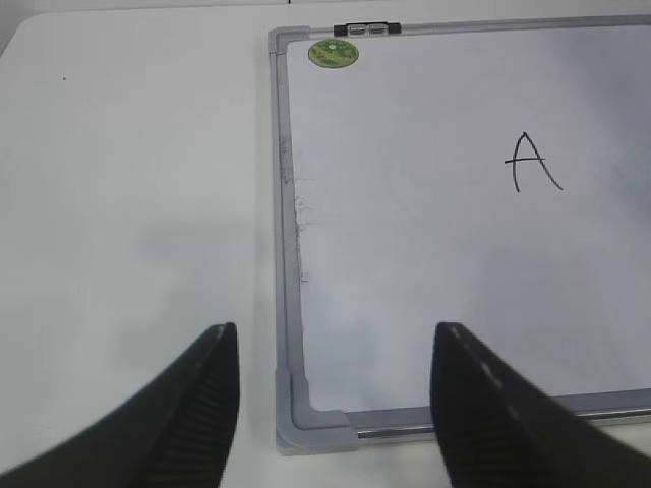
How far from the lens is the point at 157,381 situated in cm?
9.0

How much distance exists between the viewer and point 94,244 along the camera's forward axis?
381 millimetres

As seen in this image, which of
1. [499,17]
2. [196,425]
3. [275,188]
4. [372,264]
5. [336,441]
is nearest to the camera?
[196,425]

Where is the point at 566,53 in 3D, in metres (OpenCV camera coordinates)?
(0.252, -0.183, 0.530)

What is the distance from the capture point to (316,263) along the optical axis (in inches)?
14.36

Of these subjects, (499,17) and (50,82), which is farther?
(499,17)

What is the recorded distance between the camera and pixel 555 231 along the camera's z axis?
383mm

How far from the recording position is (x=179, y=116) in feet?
1.561

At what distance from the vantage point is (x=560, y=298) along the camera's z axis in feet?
1.137

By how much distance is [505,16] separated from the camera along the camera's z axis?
23.03 inches

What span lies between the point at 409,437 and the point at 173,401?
0.238 m

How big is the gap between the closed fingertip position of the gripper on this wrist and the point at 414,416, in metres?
0.197

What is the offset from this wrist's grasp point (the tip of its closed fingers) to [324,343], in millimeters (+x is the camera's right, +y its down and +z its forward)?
(-3, 44, 205)

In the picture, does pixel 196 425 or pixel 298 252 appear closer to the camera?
pixel 196 425

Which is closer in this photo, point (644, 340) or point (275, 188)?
point (644, 340)

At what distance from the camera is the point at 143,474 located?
0.211 feet

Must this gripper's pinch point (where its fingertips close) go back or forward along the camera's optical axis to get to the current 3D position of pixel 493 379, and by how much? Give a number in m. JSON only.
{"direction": "back", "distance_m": 0.031}

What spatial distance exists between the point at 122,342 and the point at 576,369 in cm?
29.0

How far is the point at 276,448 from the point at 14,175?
322 millimetres

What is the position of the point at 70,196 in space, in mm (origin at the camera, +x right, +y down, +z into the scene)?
(-208, -25, 412)

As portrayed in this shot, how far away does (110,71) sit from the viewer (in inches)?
20.48

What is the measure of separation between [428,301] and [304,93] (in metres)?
0.250

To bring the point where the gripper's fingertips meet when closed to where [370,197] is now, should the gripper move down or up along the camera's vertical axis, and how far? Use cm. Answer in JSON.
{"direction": "up", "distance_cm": 5.6}

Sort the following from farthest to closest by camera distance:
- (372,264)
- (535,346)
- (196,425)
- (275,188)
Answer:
(275,188) > (372,264) > (535,346) > (196,425)

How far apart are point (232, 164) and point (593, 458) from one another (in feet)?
1.298

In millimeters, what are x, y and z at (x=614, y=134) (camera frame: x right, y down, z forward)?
(259, -83, 452)

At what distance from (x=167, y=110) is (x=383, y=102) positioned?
20.8 centimetres
